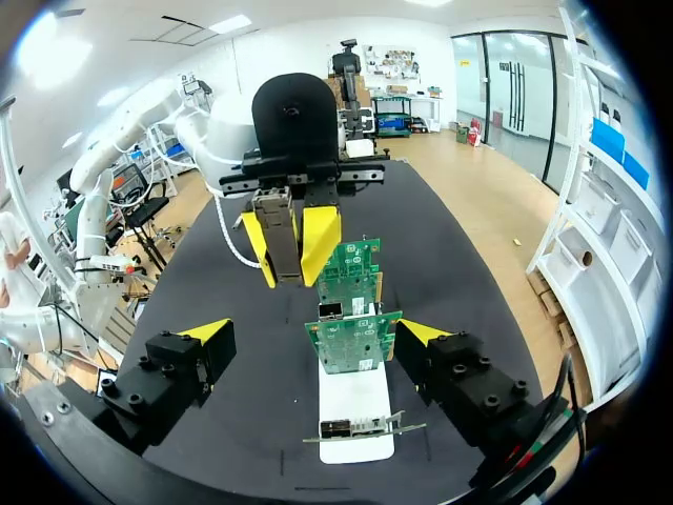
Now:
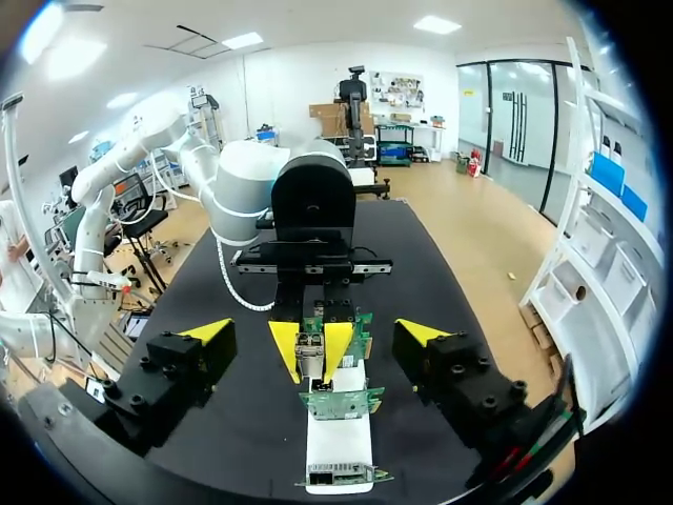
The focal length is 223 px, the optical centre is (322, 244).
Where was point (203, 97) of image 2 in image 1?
[195, 83]
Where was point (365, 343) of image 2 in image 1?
[375, 280]
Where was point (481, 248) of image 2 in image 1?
[485, 215]
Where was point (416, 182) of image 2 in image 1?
[417, 152]
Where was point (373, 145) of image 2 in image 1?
[371, 117]
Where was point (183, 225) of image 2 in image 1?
[185, 210]
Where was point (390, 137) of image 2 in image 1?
[387, 108]
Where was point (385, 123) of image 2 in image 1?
[381, 95]
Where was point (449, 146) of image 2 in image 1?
[448, 117]
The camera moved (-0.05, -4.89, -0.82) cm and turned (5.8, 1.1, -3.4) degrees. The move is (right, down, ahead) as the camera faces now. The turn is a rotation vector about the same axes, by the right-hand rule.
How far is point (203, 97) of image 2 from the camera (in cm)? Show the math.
In image 1: (195, 83)
Lens distortion: too large to triangulate
Estimated depth ≈ 288.7 cm
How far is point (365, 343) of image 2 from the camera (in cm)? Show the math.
In image 1: (375, 280)
Lens distortion: too large to triangulate
Estimated depth ≈ 22.9 cm
